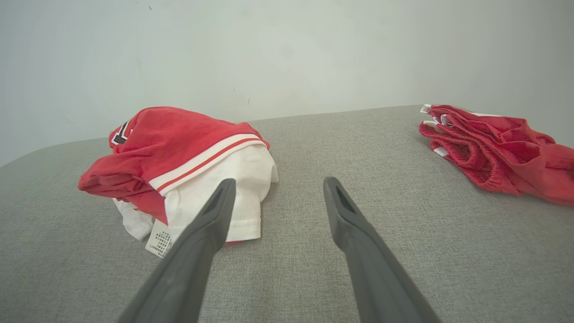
what is distance between the point at x=456, y=277 and the point at x=197, y=102
(Unit: inches) Digits only.
Answer: 26.2
Which of these is closer to the viewer: the point at x=70, y=59 or the point at x=410, y=220?
Answer: point at x=410, y=220
Compute the depth of the point at x=456, y=277 in camera coordinates. (Unit: inches) Digits only.
Answer: 6.4
Distance of the point at x=238, y=91 relative to the point at x=70, y=59? (Unit: inches) Digits only.
Answer: 18.3
